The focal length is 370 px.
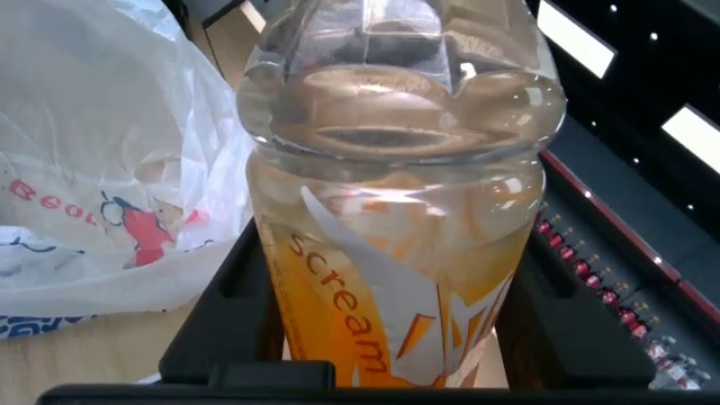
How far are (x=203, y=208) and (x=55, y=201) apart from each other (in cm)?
9.2

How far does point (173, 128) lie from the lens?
0.31 m

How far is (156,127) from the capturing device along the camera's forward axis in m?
0.32

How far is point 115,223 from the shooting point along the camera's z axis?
269mm

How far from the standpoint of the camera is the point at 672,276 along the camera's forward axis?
1806 millimetres

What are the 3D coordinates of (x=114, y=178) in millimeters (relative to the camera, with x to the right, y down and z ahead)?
(-205, -21, 303)

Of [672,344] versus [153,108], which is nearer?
[153,108]

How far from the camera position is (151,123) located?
0.32m

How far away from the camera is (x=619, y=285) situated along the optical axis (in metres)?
1.67

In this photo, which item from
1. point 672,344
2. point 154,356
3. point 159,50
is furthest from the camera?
point 672,344

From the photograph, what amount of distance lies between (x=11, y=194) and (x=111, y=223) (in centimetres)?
5.8

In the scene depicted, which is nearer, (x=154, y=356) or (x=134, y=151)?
(x=154, y=356)

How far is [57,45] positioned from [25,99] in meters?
0.05

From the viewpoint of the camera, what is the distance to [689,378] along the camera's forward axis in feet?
4.62

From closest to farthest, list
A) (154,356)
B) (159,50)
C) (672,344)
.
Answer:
1. (154,356)
2. (159,50)
3. (672,344)

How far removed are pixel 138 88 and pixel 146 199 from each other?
0.09 meters

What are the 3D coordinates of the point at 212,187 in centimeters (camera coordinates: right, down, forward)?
(-12.0, -1.3, 29.5)

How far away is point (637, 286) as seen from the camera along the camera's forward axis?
5.624ft

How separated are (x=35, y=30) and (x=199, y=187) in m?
0.16

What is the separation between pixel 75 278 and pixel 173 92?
0.18m

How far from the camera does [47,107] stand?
0.953 ft

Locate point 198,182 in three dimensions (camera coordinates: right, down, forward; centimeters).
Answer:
(-13.3, -1.7, 30.1)
